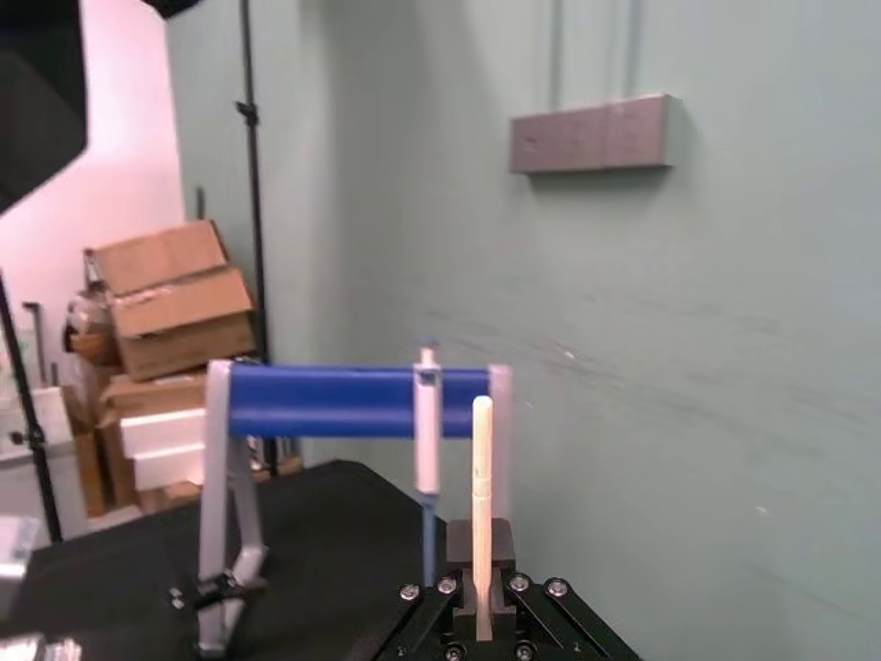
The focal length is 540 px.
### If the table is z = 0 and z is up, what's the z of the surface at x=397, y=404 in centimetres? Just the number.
24.3

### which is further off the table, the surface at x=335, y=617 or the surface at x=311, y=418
surface at x=311, y=418

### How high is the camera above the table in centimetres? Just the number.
44.5

